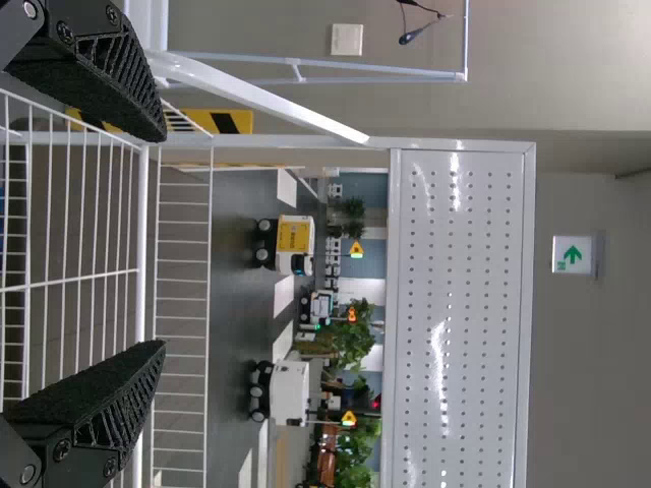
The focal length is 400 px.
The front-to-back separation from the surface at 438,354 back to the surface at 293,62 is 0.73 m.
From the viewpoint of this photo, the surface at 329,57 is 1.55 m away.
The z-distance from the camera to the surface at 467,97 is 1.51 m.
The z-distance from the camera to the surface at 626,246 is 2.11 m.
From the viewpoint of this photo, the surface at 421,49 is 1.52 m away.
